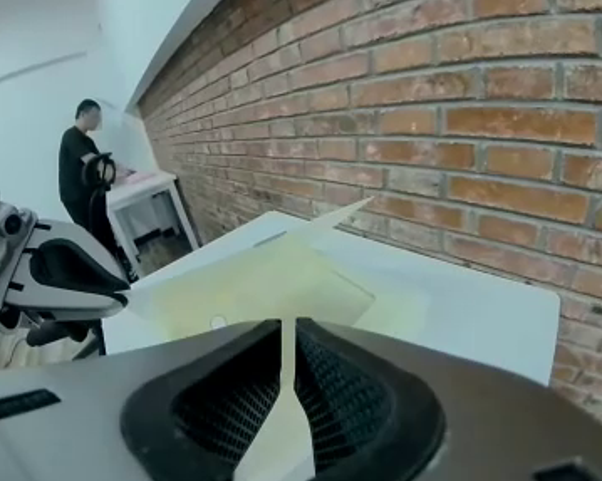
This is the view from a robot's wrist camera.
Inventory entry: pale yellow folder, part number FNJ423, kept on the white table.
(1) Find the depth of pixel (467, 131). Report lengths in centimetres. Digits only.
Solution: 34.8
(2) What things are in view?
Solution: In view are white tables, a pale yellow folder-like item, a brick wall, a person in dark clothes, and robot grippers.
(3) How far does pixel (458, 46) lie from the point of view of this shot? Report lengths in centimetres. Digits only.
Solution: 28.3
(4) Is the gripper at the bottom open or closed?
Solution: The gripper is nearly closed, with its fingers pinching a thin pale yellow item.
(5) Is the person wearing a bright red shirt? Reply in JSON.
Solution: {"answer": "no"}
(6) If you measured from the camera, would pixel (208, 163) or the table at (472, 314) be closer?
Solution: table at (472, 314)
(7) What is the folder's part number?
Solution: The folder's part number is FNJ423.
